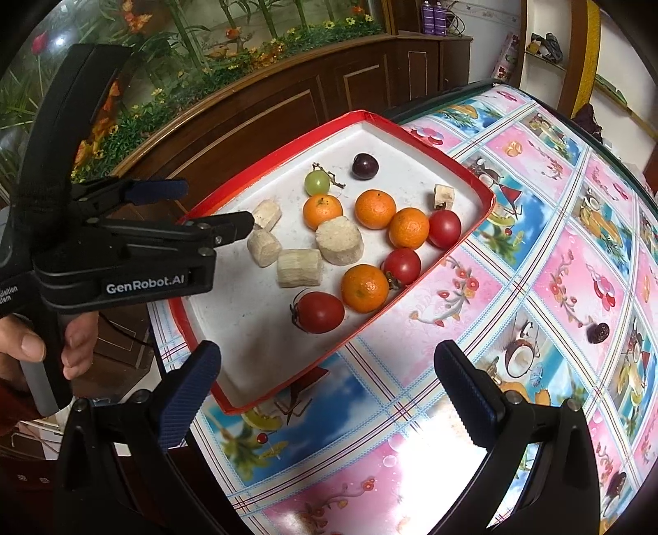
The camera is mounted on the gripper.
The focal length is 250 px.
What is the distance between the camera and the green grape at (316, 182)?
A: 0.04 metres B: 0.13 metres C: 0.23 metres D: 0.07 metres
C: 0.23 metres
How far from the camera would you say the colourful fruit-print cloth at (534, 263) is?
A: 0.10 metres B: 0.30 metres C: 0.18 metres
C: 0.18 metres
Which is farther away in this picture, the red-rimmed white tray at (464, 173) or the spot at pixel (371, 465)?
A: the red-rimmed white tray at (464, 173) B: the spot at pixel (371, 465)
A: the red-rimmed white tray at (464, 173)
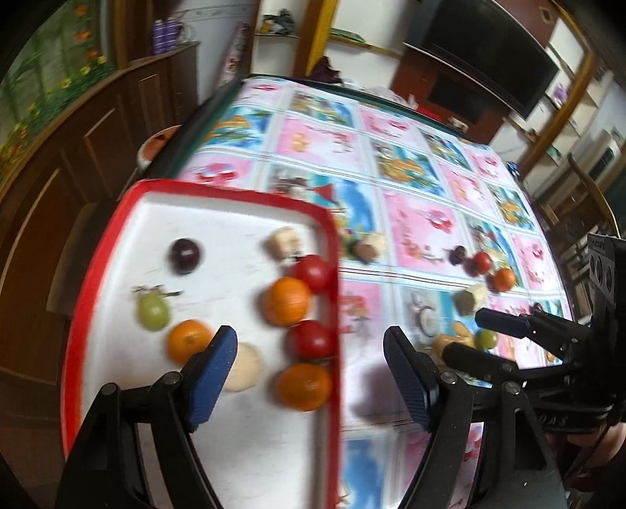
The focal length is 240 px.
What is the distance between the camera and the red tray at (332, 274)?
A: 0.10 metres B: 0.20 metres
B: 0.20 metres
How far from the camera would you say the dark plum at (185, 255) is?
A: 0.17 metres B: 0.08 metres C: 0.04 metres D: 0.33 metres
A: 0.17 metres
Which is farther away in this picture, the pale cut chunk at (283, 244) or the spot at pixel (167, 387)?
A: the pale cut chunk at (283, 244) B: the spot at pixel (167, 387)
A: the pale cut chunk at (283, 244)
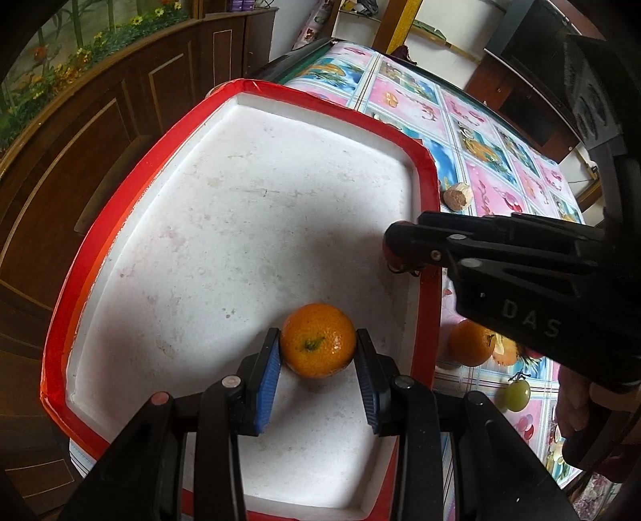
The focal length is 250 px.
What is the distance between the camera and the mandarin at (318, 345)?
A: 0.16 metres B: 0.06 metres C: 0.10 metres
C: 0.10 metres
How far from the camera would you say the red-rimmed white tray at (426, 168) is?
A: 0.13 metres B: 0.19 metres C: 0.29 metres
B: 0.19 metres
